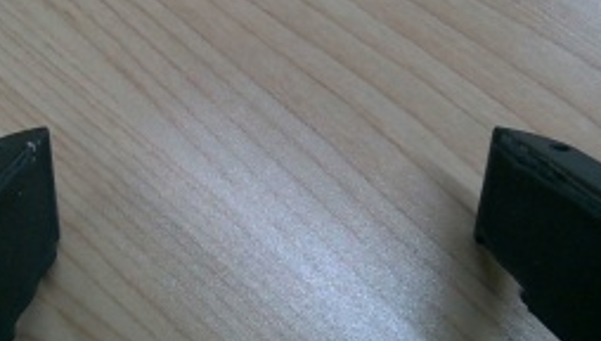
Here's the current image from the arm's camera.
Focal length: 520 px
The camera is separated from pixel x=199, y=264 by 9.9 centimetres.
When pixel x=207, y=53 and pixel x=3, y=261 are compared by distance to the camera, the closer is pixel x=3, y=261.
The 3D distance between pixel x=498, y=143 and pixel x=207, y=53 comes to 6.6 centimetres.
